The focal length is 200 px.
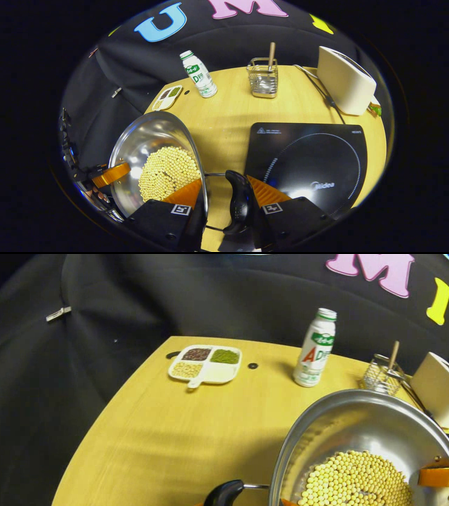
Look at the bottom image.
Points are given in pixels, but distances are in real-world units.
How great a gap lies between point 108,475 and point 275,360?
0.500 m

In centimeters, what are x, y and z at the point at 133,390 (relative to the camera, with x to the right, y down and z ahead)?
(-21.0, 2.0, 41.2)

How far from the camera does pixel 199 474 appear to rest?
248 mm

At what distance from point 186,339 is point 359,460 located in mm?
617

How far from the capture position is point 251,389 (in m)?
0.415

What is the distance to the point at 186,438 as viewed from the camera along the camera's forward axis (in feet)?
1.000

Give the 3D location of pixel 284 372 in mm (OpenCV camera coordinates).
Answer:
(152, -24, 477)

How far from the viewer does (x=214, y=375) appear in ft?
1.429

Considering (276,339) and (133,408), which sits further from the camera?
(276,339)

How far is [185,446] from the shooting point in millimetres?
291

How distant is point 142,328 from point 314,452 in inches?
27.47

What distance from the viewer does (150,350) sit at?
2.363ft

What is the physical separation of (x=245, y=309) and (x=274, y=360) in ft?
0.796

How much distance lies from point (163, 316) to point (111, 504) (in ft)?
2.074

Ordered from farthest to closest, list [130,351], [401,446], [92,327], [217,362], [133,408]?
[130,351] → [92,327] → [217,362] → [133,408] → [401,446]

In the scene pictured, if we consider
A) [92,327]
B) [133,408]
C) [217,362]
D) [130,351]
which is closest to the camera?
[133,408]

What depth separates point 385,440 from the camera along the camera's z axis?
0.184m

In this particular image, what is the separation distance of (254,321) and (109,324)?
53.8cm

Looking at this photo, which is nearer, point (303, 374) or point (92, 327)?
point (303, 374)

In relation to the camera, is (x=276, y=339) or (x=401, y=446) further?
(x=276, y=339)

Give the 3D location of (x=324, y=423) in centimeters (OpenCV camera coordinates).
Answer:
(10.2, 4.7, 17.3)

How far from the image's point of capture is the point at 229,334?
68.8cm

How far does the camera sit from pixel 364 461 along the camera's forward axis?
0.177 meters
